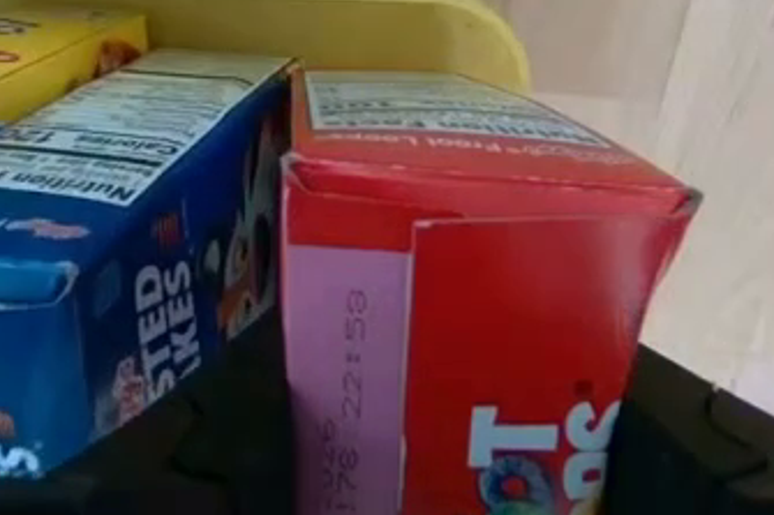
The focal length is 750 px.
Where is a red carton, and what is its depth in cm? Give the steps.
Position in the image: (481, 239)
Endpoints: (289, 345), (634, 345)
Size in the image = 634 - 289 = 345 px
True size ≈ 3.4 cm
Distance = focal length × true size / size in the image = 750 × 3.4 / 345 = 7.4 cm
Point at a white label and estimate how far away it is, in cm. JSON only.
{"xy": [91, 148], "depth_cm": 11.1}
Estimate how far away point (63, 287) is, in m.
0.081
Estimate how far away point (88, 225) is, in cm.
8.9
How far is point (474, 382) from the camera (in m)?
0.075
